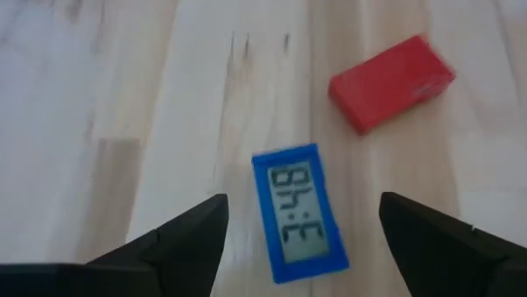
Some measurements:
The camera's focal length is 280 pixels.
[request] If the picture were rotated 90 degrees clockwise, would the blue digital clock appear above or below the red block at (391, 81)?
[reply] above
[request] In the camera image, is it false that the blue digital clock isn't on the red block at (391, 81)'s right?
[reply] no
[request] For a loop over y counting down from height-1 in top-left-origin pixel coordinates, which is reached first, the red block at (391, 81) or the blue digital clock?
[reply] the blue digital clock
